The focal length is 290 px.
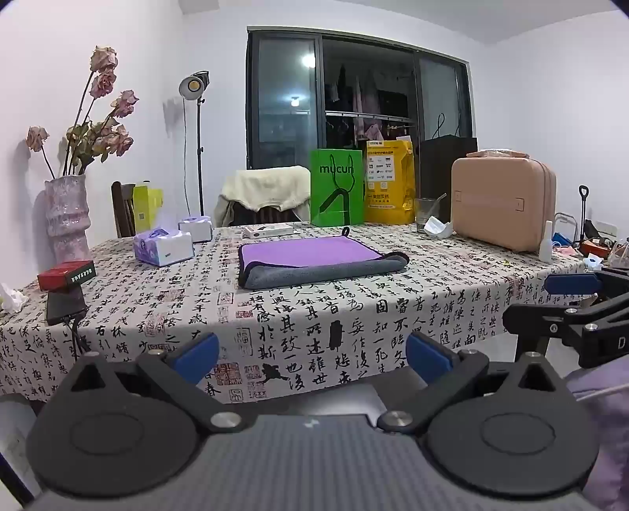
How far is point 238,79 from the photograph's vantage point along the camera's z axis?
2.017m

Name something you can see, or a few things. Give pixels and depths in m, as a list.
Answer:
- green bag (336,193): 0.993 m
- phone (65,307): 0.334 m
- red box (67,274): 0.423 m
- purple towel (311,254): 0.633 m

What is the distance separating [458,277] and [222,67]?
241.1cm

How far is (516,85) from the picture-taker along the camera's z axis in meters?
2.303

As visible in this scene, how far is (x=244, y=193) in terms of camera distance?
5.627ft

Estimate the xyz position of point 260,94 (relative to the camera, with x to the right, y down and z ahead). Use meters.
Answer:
(-0.459, -1.446, 2.222)

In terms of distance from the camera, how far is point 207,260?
2.024ft

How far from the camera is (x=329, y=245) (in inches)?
27.87

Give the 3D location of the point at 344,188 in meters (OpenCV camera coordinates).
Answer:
(0.107, -0.255, 0.994)

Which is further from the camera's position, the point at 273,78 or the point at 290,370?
the point at 273,78

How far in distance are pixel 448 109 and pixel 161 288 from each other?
324.9 centimetres

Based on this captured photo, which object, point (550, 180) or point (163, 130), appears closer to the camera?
point (550, 180)

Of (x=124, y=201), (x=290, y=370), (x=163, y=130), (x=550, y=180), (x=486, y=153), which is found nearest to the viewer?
(x=290, y=370)

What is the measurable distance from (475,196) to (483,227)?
8.8 centimetres

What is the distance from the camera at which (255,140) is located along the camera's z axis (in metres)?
2.290

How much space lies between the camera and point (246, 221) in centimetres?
177.3

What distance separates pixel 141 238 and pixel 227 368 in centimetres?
41.1

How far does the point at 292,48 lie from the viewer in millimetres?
2123
